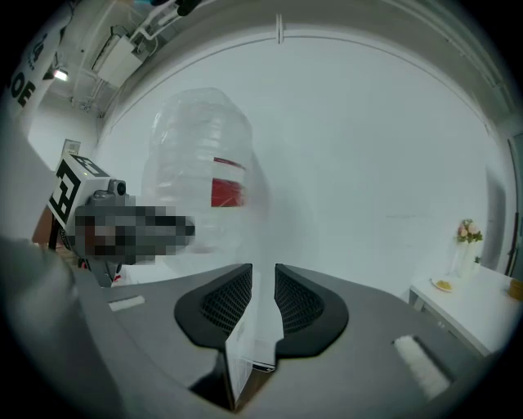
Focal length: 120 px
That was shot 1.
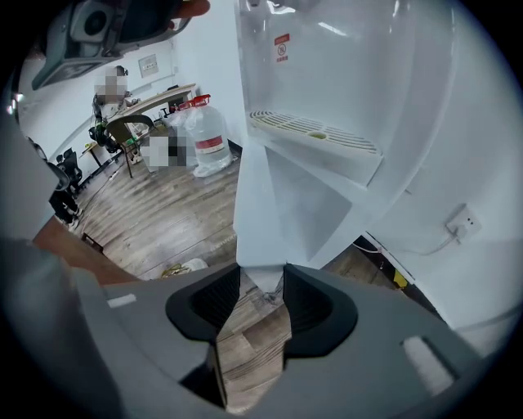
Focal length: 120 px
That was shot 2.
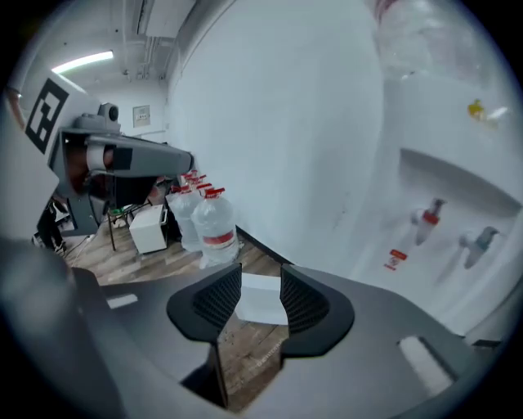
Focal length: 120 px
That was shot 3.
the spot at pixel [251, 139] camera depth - 64.2 centimeters.
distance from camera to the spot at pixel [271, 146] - 57.1 centimeters.
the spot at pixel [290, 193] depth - 58.0 centimeters.
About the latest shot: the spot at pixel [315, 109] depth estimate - 36.6 centimeters.
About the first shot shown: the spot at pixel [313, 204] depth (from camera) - 37.7 centimeters.
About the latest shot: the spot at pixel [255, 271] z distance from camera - 74.6 centimeters.
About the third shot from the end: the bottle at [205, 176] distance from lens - 21.3 centimeters.
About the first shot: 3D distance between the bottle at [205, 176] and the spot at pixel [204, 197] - 3.9 centimeters.
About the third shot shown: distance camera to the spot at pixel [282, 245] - 73.2 centimeters.
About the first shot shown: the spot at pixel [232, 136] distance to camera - 24.4 centimeters.
